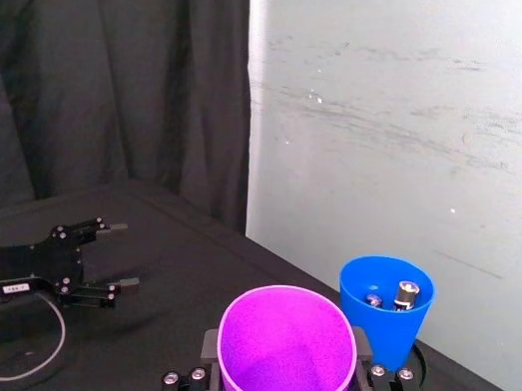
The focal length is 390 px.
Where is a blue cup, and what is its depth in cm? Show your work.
Position in the image: (387, 314)
Edges: (339, 289), (420, 326)
Apparent span = √((420 - 339)² + (326 - 289)²) = 89 px
Physical span ≈ 5.6 cm
Depth = focal length × physical span / apparent span = 390 × 5.6 / 89 = 24.5 cm
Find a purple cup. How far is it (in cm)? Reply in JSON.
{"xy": [285, 359], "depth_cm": 17.3}
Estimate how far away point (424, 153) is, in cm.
69.5
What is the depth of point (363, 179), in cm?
80.7
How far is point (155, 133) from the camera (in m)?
0.88
